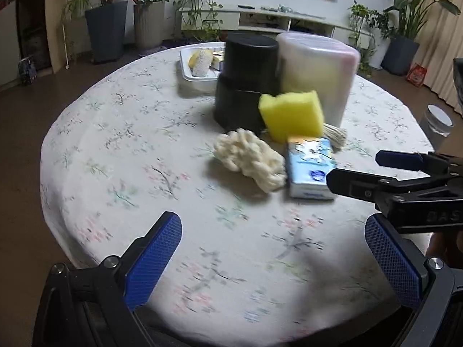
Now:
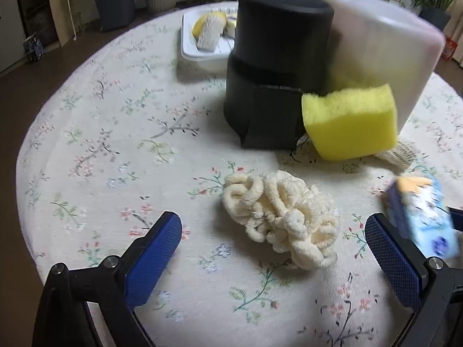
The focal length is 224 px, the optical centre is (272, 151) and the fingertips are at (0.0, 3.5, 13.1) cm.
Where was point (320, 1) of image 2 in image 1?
[273, 40]
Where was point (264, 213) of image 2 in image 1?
[238, 151]
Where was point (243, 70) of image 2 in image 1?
[227, 82]
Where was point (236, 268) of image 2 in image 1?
[220, 195]
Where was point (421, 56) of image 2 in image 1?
[339, 69]
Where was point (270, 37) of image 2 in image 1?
[242, 63]
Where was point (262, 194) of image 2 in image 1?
[237, 139]
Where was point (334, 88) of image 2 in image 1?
[281, 92]
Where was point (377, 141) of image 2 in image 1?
[307, 123]
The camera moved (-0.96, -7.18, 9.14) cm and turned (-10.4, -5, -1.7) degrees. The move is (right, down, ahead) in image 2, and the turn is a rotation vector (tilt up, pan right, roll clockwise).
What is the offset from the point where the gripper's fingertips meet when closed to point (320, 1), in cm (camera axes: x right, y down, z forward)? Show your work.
Same point in image 1: (273, 40)
Lens distortion: too large to triangulate
Estimated depth ≈ 13.6 cm
Right of the camera ≈ 3.6 cm
Down from the camera ≈ -11.1 cm
Offset = (right, down, depth) - fingertips = (3.6, -11.1, 13.6) - (0.0, 3.5, 13.1) = (3.6, -14.6, 0.5) cm
Between the fingers? no
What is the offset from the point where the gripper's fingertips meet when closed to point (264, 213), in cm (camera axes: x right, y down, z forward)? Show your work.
Same point in image 1: (238, 151)
Lens distortion: small
Without the rotation = (238, 151) rotated by (10.4, 5, 1.7) degrees = (258, 109)
Parallax in y = 109 - 213 = -104 px
Pixels from centre = 109 - 151 = -42 px
Depth = (focal length * move down - pixels from centre * move ahead) / parallax = (224 * (-7.18) - (-42) * 9.14) / (-104) = (-1608.32 - (-383.88)) / (-104) = -1224.44 / (-104) = 11.8 cm
Right of the camera = (x - centre x) * depth / focal length = (264 - 272) * 11.8 / 224 = -0.4 cm
Down from the camera = (y - centre y) * depth / focal length = (213 - 151) * 11.8 / 224 = 3.3 cm
Offset = (right, down, depth) - fingertips = (-0.4, 3.3, 11.8) - (0.0, 3.5, 13.1) = (-0.4, -0.2, -1.3) cm
Between the fingers? yes
